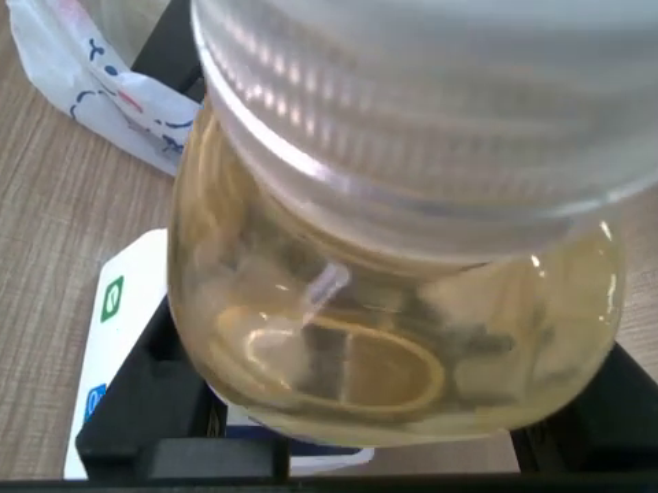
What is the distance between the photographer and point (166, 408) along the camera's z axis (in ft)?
0.235

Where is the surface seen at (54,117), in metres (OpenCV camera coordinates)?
(-0.145, -0.069, 0.230)

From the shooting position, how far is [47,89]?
225 millimetres

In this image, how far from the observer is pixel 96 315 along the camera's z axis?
0.191 metres

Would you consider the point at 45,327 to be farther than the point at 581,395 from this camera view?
Yes

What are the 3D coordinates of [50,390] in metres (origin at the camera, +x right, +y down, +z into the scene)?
(-0.115, 0.059, 0.179)

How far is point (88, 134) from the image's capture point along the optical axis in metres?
0.240

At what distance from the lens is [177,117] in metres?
0.205

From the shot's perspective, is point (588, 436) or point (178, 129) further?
point (178, 129)

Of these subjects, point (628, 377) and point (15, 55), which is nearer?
point (628, 377)

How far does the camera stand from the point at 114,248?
224mm

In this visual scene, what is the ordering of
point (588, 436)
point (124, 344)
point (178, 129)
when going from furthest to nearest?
point (178, 129) > point (124, 344) > point (588, 436)

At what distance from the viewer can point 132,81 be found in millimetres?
194

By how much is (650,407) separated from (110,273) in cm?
19.6

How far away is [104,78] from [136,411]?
174 millimetres

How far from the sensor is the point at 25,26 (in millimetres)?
213

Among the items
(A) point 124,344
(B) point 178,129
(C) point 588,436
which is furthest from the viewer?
(B) point 178,129

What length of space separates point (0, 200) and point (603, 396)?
0.233m

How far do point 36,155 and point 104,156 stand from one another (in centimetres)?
3.4

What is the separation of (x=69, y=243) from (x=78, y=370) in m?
0.061

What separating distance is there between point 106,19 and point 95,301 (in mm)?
186

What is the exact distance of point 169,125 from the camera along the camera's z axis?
0.207m

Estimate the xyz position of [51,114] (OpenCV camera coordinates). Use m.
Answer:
(-0.147, -0.070, 0.229)
